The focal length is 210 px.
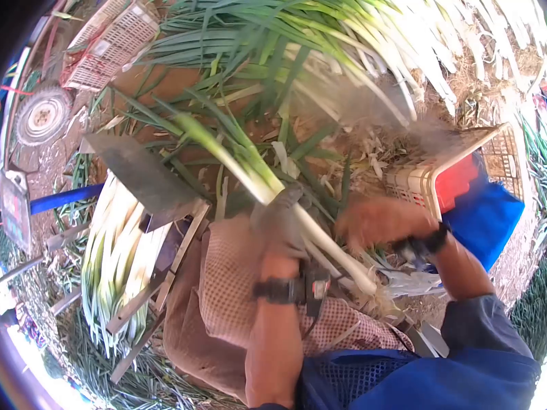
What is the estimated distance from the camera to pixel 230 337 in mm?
266

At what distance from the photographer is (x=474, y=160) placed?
49.0cm

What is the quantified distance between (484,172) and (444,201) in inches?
11.00

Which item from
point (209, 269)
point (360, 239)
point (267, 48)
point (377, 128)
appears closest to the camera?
point (360, 239)

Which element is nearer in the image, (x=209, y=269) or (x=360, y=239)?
(x=360, y=239)

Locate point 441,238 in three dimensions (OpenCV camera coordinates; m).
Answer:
(0.251, 0.051, 0.238)

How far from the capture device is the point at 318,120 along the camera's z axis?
2.238 feet

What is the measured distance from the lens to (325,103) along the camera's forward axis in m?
0.57

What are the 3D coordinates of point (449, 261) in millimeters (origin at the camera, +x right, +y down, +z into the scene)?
(272, 89, 232)

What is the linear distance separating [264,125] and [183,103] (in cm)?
31.6

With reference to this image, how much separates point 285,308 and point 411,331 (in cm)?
49.6

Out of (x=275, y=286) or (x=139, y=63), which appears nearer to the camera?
(x=275, y=286)

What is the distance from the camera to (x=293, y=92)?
0.61 meters

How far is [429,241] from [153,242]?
0.53m

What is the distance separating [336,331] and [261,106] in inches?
25.34

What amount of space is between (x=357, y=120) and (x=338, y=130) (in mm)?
94

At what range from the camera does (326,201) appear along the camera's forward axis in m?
0.66

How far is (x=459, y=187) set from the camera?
0.49 m

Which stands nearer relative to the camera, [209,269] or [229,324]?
[229,324]

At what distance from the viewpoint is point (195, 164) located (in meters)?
0.70

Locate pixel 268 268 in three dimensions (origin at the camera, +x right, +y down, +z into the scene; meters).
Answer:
(-0.008, 0.083, 0.267)

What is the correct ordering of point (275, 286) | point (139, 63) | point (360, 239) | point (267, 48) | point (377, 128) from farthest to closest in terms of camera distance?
point (139, 63), point (377, 128), point (267, 48), point (360, 239), point (275, 286)

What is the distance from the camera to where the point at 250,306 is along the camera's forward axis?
273mm
